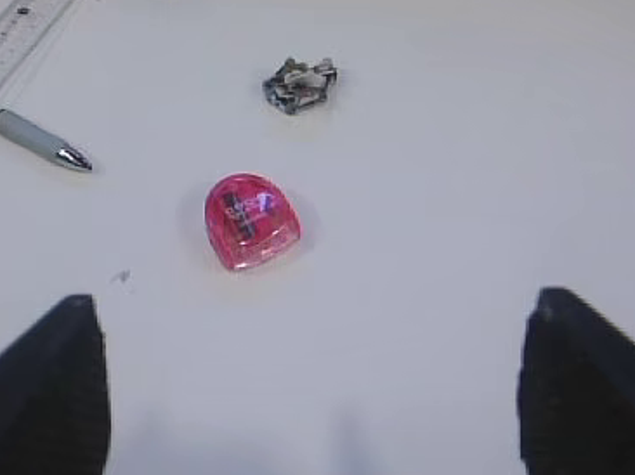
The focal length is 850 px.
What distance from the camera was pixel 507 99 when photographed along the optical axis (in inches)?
16.56

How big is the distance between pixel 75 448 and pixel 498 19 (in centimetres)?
39.3

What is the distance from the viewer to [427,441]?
0.334 meters

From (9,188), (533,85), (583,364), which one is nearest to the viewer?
(583,364)

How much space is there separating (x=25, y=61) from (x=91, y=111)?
0.168 feet

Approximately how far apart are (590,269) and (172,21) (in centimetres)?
24.8

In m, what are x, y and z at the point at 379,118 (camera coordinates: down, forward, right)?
(-0.058, 0.415, 0.030)

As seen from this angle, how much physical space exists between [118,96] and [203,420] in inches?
6.81

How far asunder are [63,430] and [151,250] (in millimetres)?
277

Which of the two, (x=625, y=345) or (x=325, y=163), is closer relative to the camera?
(x=625, y=345)

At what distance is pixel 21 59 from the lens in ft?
1.423

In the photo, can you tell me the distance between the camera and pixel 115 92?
423 mm

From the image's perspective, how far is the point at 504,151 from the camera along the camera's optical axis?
404 millimetres

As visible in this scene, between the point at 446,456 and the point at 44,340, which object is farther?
the point at 446,456

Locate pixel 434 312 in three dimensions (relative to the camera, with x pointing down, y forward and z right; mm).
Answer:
(31, 361, 49)

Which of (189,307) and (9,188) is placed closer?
(189,307)

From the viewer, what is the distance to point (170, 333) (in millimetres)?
356

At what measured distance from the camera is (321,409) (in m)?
0.339

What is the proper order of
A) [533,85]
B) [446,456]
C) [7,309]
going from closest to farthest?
[446,456], [7,309], [533,85]

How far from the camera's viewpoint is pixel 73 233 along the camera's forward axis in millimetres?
381

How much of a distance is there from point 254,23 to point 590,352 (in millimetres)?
379

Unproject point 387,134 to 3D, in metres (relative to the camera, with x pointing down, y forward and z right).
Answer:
(-0.050, 0.410, 0.034)

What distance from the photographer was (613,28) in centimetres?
44.7
